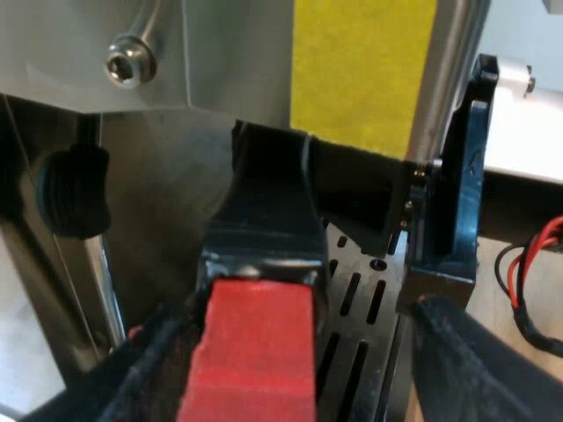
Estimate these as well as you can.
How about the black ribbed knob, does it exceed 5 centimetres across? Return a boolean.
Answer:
False
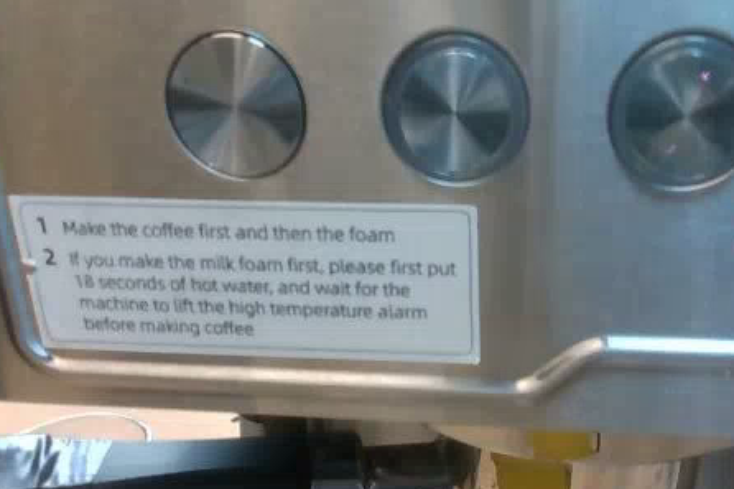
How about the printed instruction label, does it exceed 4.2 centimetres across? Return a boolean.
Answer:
False
